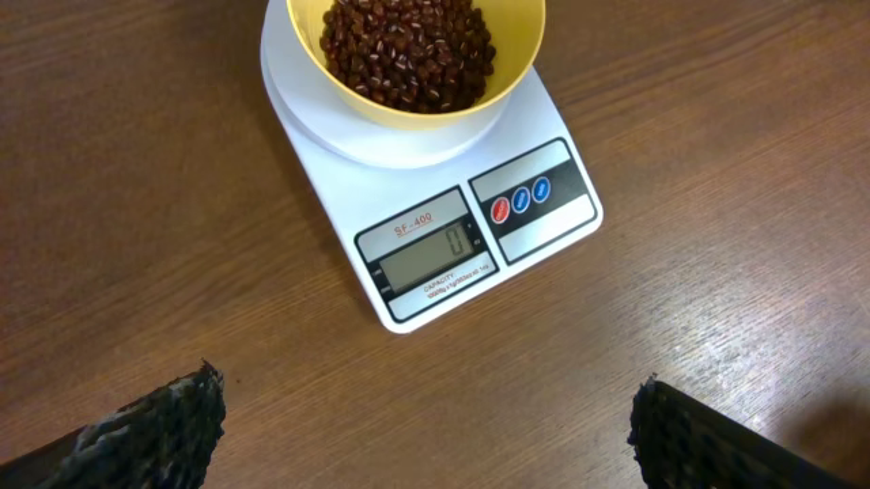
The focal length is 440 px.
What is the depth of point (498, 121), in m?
0.263
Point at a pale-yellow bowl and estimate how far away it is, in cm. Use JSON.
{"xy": [521, 31], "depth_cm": 22.4}
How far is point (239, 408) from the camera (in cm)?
24.2
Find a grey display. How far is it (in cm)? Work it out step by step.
Position in the image: (442, 249)
Edges: (386, 278), (466, 237)
Size in the image = sqrt((466 - 386)^2 + (278 - 237)^2) = 90 px
Physical size: about 5.1 cm
Depth = focal length * physical size / size in the image = 440 * 5.1 / 90 = 24.9 cm
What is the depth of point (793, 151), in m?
0.323
